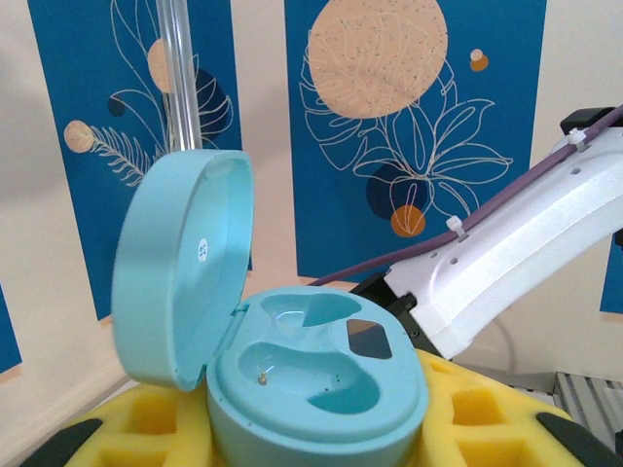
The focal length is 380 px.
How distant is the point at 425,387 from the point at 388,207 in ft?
2.145

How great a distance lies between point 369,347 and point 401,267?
0.204 m

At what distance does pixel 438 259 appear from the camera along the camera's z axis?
0.250 metres

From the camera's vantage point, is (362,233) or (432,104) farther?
(362,233)

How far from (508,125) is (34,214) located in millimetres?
729

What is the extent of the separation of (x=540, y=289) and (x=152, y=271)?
720 mm

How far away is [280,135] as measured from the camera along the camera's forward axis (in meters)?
0.753

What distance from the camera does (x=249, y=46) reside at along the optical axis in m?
0.728

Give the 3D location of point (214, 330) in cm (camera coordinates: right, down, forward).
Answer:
(-2.1, 2.1, 8.2)

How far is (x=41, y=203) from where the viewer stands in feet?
1.822

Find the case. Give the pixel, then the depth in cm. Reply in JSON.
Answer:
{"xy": [321, 375], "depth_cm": 7.2}

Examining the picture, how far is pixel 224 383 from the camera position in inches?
2.51

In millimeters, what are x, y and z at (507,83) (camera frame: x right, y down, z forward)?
(303, -232, 588)

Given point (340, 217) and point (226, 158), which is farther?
point (340, 217)

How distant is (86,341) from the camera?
25.05 inches

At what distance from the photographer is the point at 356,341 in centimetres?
7.7

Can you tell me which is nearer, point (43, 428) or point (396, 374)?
point (396, 374)

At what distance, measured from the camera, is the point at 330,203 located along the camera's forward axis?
75.0cm
